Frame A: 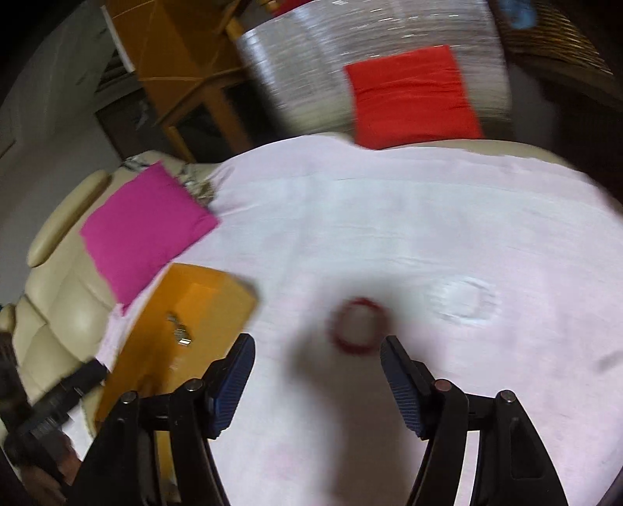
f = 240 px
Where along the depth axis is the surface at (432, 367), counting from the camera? About 0.176 m
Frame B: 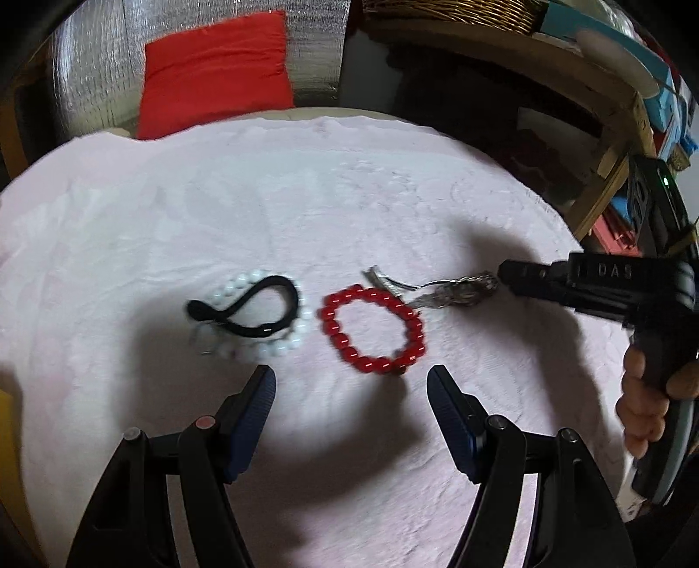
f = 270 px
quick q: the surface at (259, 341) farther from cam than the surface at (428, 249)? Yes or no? No
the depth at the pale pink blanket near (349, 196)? About 0.229 m
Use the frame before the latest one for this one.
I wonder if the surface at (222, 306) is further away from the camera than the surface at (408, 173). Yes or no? No
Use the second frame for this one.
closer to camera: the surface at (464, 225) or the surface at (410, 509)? The surface at (410, 509)
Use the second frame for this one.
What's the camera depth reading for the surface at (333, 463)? About 0.110 m
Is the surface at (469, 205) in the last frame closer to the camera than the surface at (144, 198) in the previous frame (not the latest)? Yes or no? Yes
